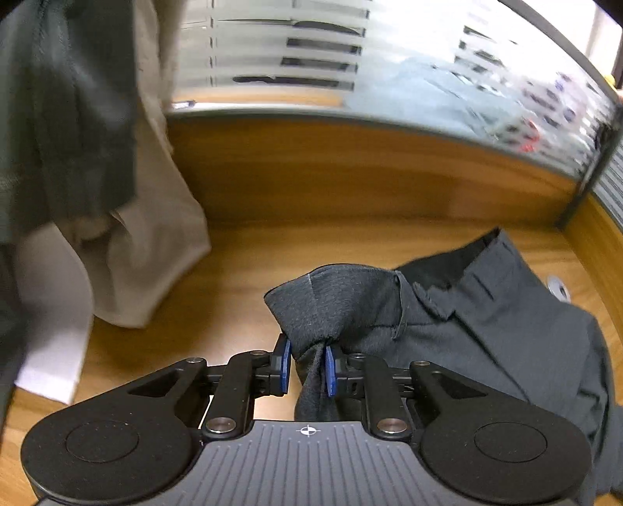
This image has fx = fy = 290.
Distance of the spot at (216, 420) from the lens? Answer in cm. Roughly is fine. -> 6 cm
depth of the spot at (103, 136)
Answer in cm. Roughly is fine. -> 12 cm
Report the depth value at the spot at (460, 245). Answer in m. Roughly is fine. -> 0.37 m
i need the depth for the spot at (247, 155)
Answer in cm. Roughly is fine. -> 29 cm
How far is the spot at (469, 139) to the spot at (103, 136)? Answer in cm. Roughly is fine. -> 38 cm
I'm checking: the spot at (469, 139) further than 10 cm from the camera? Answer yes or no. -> yes
